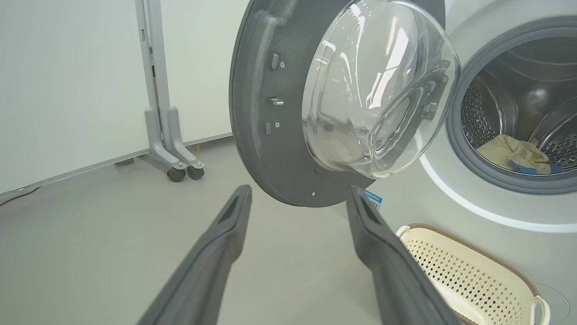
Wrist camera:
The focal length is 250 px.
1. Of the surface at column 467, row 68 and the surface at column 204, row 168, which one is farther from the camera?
surface at column 204, row 168
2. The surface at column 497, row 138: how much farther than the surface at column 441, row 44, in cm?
29.8
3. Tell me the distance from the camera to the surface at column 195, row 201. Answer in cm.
82.8
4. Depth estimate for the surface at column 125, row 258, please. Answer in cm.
61.5
